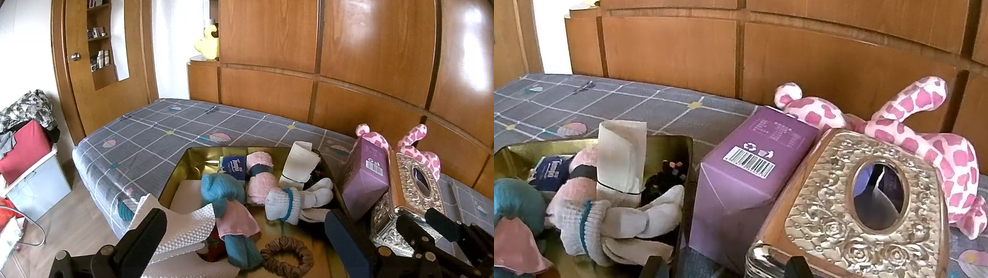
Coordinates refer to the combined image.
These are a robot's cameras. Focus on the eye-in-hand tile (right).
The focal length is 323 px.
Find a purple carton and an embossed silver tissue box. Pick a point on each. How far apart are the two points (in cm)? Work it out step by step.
Purple carton: pixel (749, 189), depth ≈ 22.2 cm
Embossed silver tissue box: pixel (859, 231), depth ≈ 17.3 cm
Gap across the image ≈ 6.5 cm
Depth gap = 22.2 − 17.3 = 4.9 cm
Distance = √(gap across the image² + depth gap²) = √(6.5² + 4.9²) = 8.1 cm
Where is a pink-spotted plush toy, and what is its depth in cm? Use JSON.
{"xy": [955, 163], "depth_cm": 24.5}
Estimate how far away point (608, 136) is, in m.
0.27
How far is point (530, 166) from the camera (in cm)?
39.9
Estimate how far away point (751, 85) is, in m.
0.59
